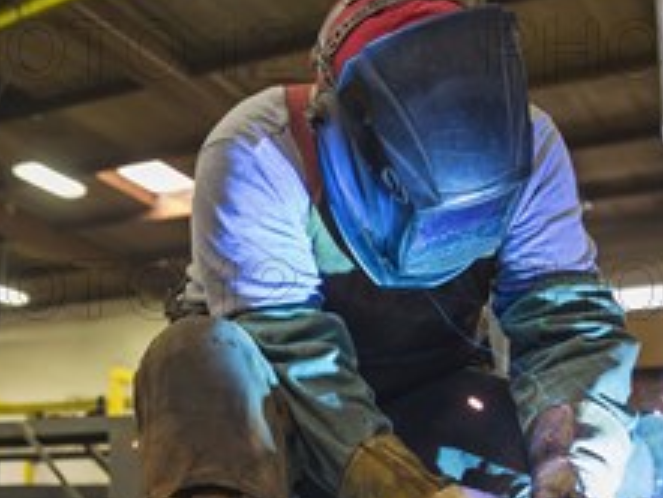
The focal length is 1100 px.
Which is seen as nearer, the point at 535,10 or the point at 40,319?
the point at 535,10

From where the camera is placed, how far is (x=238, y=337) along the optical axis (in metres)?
1.10

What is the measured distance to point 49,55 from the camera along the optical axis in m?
6.76

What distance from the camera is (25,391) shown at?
12.4 m

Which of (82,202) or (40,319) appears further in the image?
(40,319)

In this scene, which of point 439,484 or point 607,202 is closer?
point 439,484

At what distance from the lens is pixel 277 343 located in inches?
44.3

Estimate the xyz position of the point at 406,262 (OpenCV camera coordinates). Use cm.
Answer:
(7, 2, 116)

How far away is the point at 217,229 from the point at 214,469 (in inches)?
11.7

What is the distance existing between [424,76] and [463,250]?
192 millimetres

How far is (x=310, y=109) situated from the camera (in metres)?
1.23

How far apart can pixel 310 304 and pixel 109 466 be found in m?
2.67

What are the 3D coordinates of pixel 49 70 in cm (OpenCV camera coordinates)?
(-179, -113, 697)

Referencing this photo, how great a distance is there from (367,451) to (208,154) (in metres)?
0.40

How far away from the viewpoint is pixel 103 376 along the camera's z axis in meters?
11.9

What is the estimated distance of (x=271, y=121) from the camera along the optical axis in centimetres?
126

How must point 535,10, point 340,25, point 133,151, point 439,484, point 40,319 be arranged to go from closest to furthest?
point 439,484 < point 340,25 < point 535,10 < point 133,151 < point 40,319

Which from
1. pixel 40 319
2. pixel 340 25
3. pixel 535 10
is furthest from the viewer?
pixel 40 319

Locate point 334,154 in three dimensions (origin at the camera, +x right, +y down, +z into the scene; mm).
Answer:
(0, -97, 1181)

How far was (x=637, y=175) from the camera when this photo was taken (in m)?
8.64

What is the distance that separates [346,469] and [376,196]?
28cm

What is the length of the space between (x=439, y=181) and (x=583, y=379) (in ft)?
0.97

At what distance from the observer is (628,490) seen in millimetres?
1243
